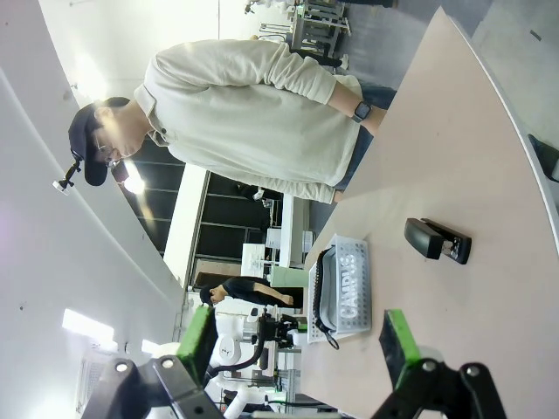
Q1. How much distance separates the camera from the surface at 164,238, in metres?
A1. 5.472 m

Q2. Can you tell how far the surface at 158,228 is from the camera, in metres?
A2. 5.424 m

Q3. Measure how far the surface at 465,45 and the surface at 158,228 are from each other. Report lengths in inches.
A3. 223.0 in

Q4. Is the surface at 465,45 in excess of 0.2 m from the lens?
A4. Yep

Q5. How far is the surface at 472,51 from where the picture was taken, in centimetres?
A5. 31.5 cm

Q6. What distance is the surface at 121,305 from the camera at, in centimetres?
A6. 319.8 cm

